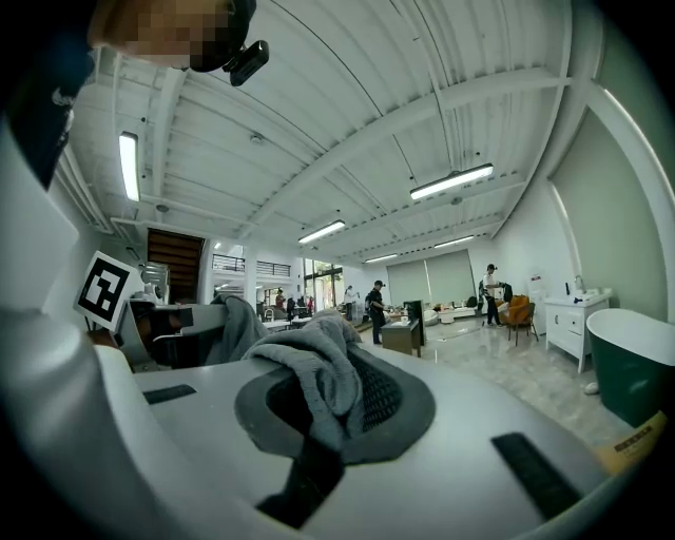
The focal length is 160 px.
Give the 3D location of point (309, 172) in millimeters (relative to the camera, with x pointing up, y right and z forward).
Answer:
(1144, -363, 1822)

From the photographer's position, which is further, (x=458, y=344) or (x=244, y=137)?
(x=458, y=344)

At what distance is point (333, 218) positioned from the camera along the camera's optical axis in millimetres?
3322

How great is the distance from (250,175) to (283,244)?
2.496 m

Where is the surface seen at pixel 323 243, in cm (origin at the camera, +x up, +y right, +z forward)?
(55.9, -41.4, 428.3)

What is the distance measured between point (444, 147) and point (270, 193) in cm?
258.1

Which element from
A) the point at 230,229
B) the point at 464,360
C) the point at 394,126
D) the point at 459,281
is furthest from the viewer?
the point at 459,281

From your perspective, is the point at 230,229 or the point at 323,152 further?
the point at 230,229

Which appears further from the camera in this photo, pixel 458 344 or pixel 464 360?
pixel 458 344

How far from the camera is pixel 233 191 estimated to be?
82.81 inches

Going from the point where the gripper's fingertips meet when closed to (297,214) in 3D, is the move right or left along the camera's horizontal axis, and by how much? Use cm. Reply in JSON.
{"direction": "left", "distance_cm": 79.9}

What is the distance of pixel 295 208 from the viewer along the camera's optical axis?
2820 mm

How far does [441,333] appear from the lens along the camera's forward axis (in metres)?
3.754

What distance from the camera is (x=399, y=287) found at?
219.00 inches

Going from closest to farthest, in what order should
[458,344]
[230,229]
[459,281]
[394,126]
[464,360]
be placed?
[394,126], [464,360], [458,344], [230,229], [459,281]

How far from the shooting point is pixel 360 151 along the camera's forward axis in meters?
1.472

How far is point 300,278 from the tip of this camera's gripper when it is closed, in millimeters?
5511

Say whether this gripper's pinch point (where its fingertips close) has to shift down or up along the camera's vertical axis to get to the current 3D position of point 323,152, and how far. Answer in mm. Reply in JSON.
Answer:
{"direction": "up", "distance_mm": 1389}

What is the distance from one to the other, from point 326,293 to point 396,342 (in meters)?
3.488

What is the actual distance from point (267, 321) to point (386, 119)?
4372 mm

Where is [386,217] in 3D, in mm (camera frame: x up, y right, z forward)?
(970, 1016, 3219)

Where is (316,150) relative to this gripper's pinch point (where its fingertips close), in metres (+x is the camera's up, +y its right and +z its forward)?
(1.393, -0.248, 1.535)

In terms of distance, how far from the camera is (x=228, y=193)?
212.8 cm

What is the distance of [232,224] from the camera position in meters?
3.019

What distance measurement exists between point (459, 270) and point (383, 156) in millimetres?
4688

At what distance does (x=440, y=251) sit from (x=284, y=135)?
5284mm

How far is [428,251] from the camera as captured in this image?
4955 mm
